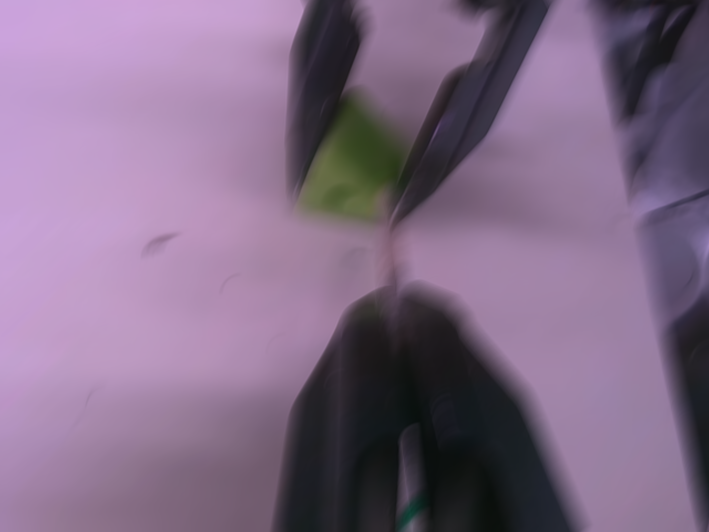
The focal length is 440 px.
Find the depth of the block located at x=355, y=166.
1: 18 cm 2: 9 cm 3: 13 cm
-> 3: 13 cm
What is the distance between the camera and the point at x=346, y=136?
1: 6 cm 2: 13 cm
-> 2: 13 cm
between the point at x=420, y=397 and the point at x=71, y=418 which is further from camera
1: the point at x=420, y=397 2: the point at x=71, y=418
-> 2: the point at x=71, y=418
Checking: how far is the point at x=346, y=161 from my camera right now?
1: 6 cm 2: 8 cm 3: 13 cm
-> 3: 13 cm
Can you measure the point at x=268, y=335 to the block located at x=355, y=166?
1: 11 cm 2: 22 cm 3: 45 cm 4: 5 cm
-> 4: 5 cm
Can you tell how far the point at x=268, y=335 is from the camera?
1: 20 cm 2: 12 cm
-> 2: 12 cm
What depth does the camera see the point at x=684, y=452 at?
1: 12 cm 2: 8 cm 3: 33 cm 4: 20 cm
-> 1: 12 cm
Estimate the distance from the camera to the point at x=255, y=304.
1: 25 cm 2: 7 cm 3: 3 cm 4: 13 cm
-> 4: 13 cm
